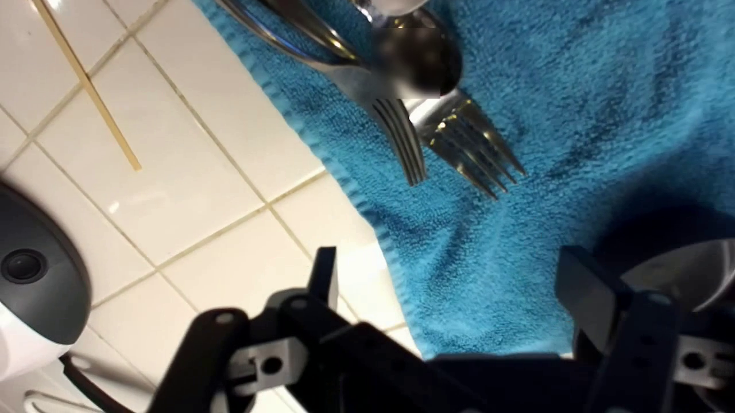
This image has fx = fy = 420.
1. Someone wants to drag the thin wooden stick at (52, 27) to the blue towel at (598, 79). Do they drag it right or left in the picture?
A) right B) left
A
2. Compared to the metal fork at (457, 132), is the blue towel at (598, 79) more to the left or to the right in this photo?
A) left B) right
B
3. Toward the metal fork at (457, 132), does the thin wooden stick at (52, 27) need to move up or down in the image?
A) down B) up
A
4. is the metal fork at (457, 132) less than 0.04 meters across
A) Yes B) No
A
